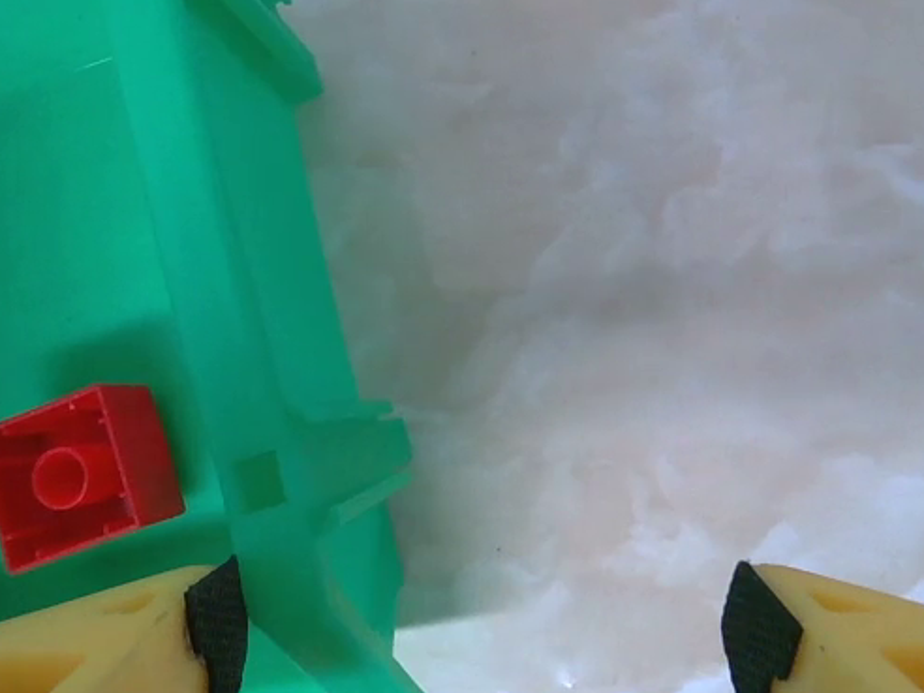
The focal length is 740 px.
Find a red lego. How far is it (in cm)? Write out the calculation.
Location: (79, 466)
Endpoints: (51, 403), (100, 539)
Apparent size = sqrt((100 - 51)**2 + (539 - 403)**2) = 145 px
Actual size ~ 3.1 cm
Distance from the camera = focal length * actual size / apparent size = 740 * 3.1 / 145 = 15.8 cm
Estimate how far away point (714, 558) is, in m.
0.160
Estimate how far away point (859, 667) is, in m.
0.064
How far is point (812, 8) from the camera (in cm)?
16.8
